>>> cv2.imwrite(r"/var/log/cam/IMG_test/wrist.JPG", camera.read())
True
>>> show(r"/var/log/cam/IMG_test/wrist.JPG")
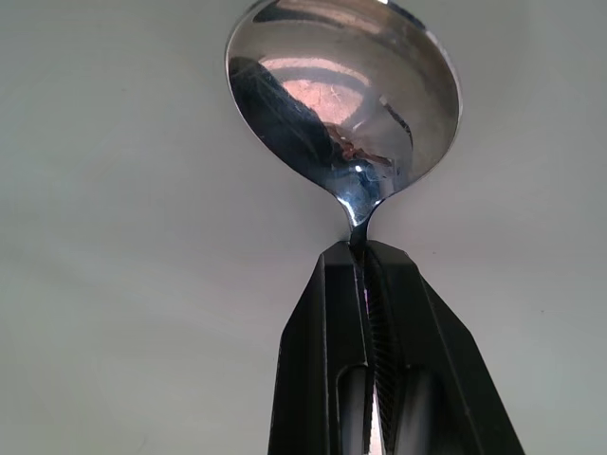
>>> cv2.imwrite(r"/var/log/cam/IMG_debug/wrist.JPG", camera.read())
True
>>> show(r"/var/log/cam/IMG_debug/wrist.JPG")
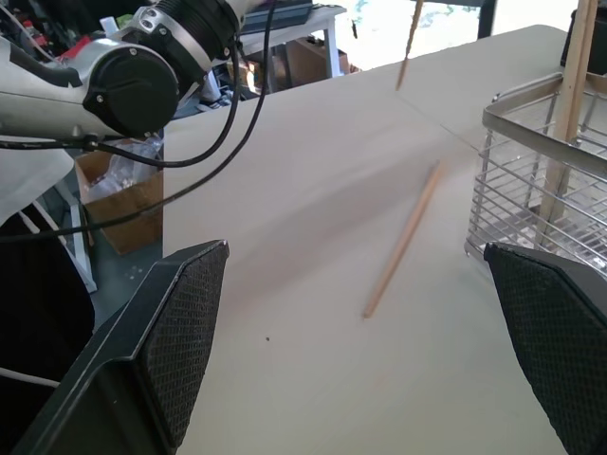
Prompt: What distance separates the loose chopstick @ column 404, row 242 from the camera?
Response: Approx. 13.9 in.

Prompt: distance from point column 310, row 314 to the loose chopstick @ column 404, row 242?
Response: Approx. 4.5 in.

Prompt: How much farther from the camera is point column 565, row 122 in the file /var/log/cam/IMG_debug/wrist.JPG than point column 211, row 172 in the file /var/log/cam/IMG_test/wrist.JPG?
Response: 5.1 in.

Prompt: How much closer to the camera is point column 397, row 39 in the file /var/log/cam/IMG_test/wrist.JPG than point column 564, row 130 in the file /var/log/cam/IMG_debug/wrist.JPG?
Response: 6.0 in.

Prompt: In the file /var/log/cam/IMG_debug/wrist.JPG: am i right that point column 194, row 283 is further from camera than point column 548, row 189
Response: No.

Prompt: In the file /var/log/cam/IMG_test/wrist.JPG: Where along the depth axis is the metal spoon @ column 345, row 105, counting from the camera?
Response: Approx. 3.4 in.

